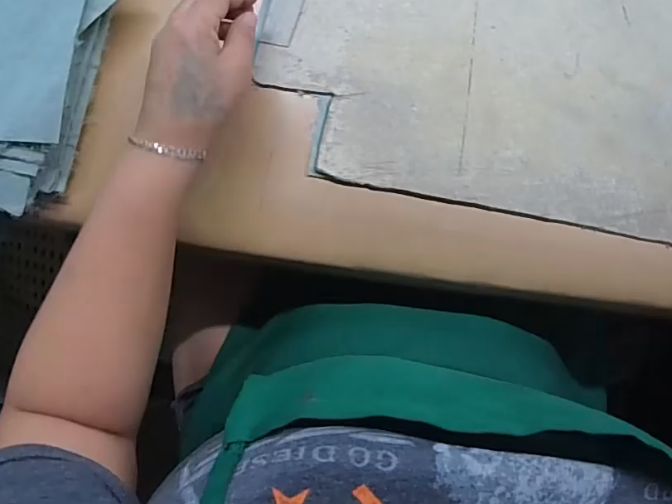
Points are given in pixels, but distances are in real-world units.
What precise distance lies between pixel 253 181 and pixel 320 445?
0.21 metres

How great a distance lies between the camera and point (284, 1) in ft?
1.12

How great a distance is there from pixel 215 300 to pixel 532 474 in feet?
1.13

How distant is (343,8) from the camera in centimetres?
34.4

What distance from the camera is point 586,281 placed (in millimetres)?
325

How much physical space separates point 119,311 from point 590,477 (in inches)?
9.36

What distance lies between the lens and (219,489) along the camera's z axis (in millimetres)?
162

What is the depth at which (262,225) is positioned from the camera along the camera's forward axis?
33.6 cm

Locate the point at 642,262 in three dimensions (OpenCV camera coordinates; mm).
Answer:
(223, 10, 322)

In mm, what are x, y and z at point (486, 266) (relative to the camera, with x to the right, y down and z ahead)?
(100, 10, 329)

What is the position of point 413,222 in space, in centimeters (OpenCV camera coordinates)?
(5.1, -1.9, 33.2)

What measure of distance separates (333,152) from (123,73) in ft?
0.57

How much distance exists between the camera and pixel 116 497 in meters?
0.20

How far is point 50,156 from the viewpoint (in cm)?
32.7

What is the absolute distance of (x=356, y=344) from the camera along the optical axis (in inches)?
13.24

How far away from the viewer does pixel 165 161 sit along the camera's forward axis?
0.871ft
